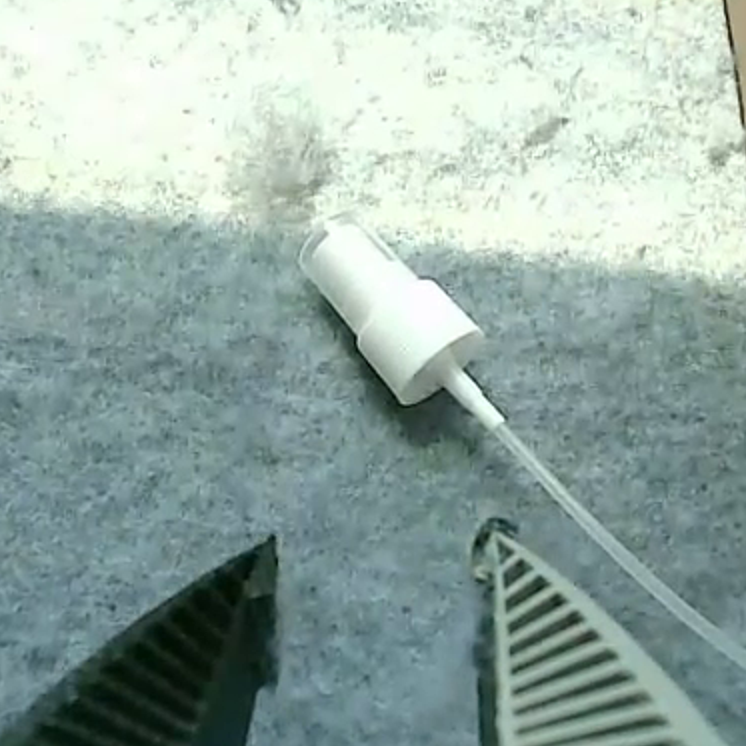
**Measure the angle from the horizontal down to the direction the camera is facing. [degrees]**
67

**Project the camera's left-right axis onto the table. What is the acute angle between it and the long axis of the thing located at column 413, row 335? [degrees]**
52

